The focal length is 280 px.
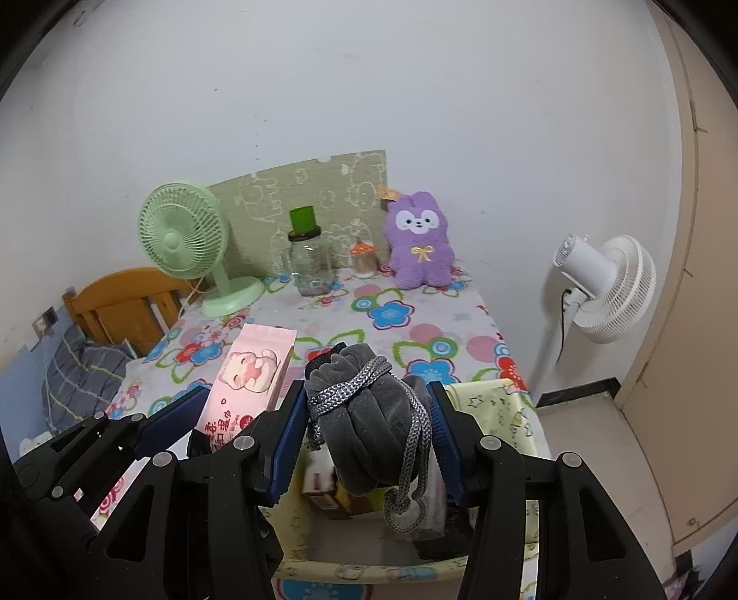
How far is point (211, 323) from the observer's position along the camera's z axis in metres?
0.57

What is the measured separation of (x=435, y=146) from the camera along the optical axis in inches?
21.47

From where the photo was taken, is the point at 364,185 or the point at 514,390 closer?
the point at 514,390

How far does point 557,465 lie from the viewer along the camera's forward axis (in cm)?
6.1

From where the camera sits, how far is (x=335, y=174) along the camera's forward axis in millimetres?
595

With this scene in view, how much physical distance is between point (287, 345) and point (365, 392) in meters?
0.07

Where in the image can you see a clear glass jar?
(311, 268)

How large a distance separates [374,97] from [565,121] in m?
0.49

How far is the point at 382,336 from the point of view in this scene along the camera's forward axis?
18.01 inches

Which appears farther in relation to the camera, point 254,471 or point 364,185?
point 364,185

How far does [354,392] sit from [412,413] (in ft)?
0.07

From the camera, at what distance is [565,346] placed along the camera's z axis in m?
0.85

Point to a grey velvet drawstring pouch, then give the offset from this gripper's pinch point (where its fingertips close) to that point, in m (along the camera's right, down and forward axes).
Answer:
(369, 429), offset (0.000, 0.003, -0.035)

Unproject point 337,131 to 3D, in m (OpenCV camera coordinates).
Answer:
(-0.066, -0.414, 0.537)

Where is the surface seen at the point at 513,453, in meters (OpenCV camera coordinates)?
(0.043, 0.040, 0.068)

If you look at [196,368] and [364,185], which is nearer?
[196,368]

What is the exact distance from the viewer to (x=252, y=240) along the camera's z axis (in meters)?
0.69

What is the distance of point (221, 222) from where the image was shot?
18.50 inches

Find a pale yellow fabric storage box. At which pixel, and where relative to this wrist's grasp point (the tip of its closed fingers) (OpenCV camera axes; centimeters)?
(496,406), offset (11.6, 4.5, 10.0)

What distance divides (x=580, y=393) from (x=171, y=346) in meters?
1.51
